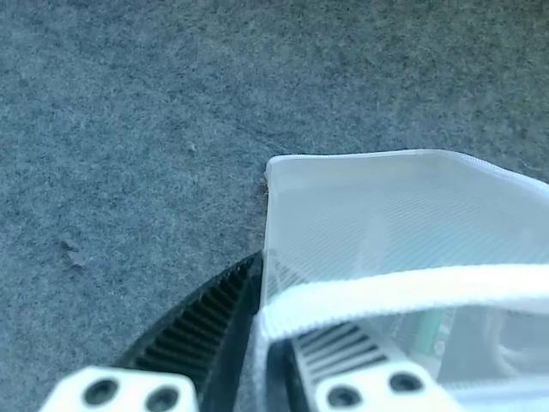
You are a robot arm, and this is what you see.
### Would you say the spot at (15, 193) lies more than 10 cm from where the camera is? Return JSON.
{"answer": true}

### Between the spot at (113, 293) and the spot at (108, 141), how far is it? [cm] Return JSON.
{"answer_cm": 11}

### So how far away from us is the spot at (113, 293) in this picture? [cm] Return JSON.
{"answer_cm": 26}

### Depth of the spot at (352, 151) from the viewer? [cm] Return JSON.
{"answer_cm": 28}

